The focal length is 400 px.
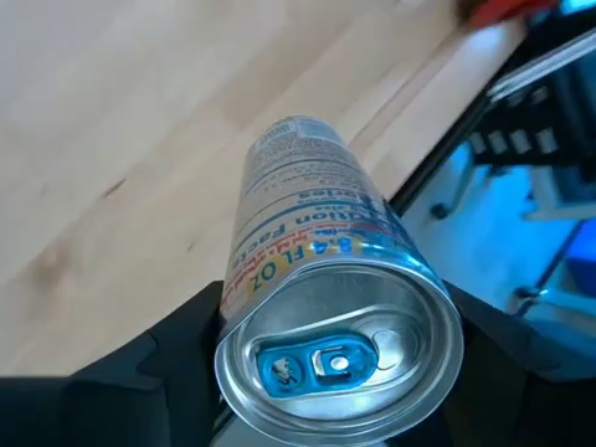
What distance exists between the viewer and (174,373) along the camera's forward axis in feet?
0.194

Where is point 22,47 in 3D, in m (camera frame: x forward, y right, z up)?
(0.300, -0.214, 0.137)

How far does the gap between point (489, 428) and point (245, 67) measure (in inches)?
15.18

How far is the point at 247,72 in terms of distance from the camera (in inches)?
15.54

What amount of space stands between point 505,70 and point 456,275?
1.461m

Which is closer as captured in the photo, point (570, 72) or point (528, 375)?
point (528, 375)

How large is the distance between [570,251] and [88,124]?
265.7cm

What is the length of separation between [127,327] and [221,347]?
0.337m

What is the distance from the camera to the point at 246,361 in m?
0.083

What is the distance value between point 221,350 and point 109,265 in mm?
318

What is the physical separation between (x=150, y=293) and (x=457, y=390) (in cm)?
35.0

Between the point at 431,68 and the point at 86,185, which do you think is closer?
the point at 86,185

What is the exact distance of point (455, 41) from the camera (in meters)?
0.531

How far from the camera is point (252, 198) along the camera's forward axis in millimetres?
112

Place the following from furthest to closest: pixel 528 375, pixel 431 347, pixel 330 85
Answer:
pixel 330 85 > pixel 431 347 > pixel 528 375

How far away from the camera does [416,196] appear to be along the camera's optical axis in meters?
0.532

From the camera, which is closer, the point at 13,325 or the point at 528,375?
the point at 528,375

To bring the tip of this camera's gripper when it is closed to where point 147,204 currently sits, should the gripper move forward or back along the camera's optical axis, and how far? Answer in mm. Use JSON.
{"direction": "forward", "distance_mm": 255}

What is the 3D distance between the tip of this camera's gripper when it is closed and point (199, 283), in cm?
31.3

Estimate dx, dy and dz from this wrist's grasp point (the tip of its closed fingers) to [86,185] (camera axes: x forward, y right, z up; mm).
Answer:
(227, -187, 53)

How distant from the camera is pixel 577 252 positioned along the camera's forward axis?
2302mm

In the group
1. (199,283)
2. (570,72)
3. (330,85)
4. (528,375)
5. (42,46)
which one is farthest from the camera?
(570,72)

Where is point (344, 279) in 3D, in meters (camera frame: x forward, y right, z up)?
(0.082, 0.009, -0.011)

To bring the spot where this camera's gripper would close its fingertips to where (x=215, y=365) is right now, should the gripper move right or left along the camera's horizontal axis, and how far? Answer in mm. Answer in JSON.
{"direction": "left", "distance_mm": 21}

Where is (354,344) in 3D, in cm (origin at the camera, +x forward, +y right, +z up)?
(8.2, 1.1, -2.5)

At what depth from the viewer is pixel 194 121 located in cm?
37.5

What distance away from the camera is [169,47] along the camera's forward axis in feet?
1.164
